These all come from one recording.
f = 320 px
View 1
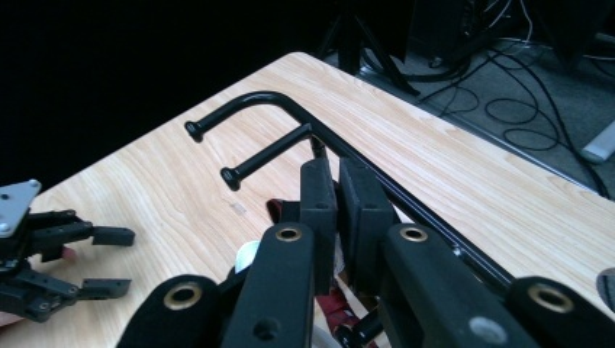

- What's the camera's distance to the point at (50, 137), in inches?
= 29.0
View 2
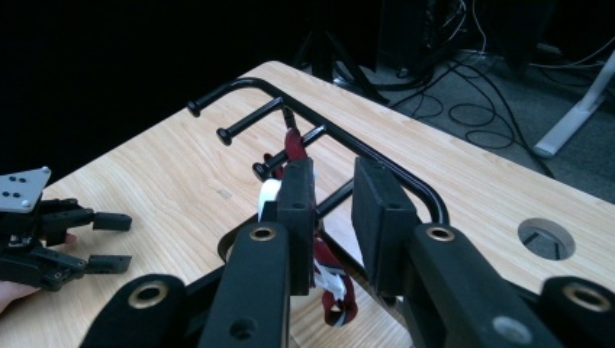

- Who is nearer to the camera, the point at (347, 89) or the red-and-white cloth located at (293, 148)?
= red-and-white cloth located at (293, 148)
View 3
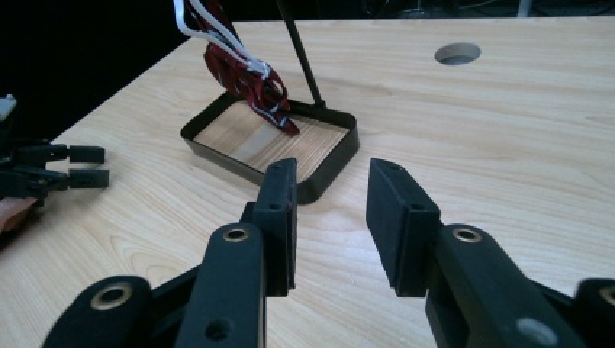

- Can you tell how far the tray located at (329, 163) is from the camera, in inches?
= 10.8
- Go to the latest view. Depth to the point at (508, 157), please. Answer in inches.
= 10.1
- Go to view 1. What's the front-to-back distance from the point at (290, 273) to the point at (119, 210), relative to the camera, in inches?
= 13.2
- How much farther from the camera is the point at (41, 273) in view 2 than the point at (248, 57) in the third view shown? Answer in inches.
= 1.8
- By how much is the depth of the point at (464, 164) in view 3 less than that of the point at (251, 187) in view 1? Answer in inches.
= 4.8
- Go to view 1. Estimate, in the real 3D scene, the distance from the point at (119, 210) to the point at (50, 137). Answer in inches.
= 20.4
